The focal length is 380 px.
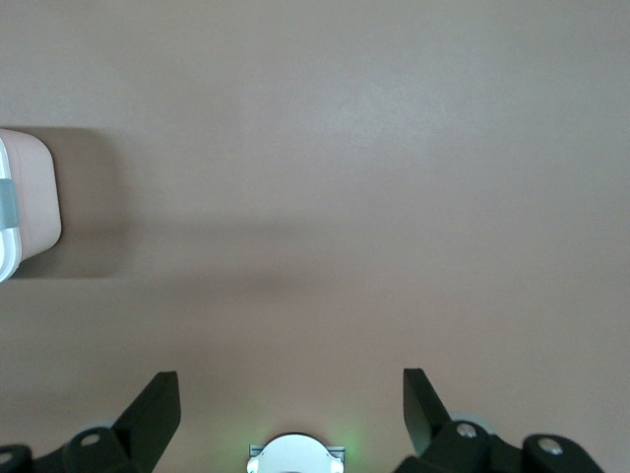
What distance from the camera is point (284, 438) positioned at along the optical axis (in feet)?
2.397

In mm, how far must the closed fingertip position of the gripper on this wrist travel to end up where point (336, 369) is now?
579

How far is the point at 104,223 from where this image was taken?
655 millimetres

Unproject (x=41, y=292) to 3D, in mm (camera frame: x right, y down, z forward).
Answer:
(-497, 98, 680)

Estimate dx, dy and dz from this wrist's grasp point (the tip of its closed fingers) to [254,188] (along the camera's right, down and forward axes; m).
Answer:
(-0.095, -0.143, 0.480)

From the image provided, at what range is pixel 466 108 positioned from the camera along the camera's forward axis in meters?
0.618

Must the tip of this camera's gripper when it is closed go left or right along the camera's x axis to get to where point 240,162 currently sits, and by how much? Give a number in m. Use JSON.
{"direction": "left", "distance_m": 0.117}

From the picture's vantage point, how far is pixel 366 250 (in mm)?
665

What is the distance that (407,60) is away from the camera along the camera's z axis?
0.603m

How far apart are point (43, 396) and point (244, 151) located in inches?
24.01

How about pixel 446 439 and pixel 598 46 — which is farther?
pixel 598 46

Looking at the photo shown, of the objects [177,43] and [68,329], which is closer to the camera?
[177,43]

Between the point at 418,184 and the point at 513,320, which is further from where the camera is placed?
the point at 513,320

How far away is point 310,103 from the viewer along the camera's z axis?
0.617 m

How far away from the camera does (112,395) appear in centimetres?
72.3

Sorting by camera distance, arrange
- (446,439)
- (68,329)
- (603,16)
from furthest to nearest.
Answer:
(68,329) > (603,16) > (446,439)

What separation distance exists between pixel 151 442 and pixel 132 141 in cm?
60.7

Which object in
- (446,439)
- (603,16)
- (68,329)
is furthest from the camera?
(68,329)

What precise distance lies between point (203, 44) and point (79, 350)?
0.588 m

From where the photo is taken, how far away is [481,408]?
728mm

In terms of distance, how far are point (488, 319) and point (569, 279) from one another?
15.8 cm

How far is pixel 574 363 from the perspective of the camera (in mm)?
708

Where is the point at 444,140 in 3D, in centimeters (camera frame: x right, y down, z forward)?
(21.0, -16.1, 62.8)

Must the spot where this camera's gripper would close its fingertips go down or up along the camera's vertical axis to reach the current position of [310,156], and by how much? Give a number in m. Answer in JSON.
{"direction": "up", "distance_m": 0.195}

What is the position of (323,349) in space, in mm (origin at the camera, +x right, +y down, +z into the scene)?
(11, 205, 703)

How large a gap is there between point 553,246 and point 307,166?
453 millimetres

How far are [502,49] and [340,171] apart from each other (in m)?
0.320
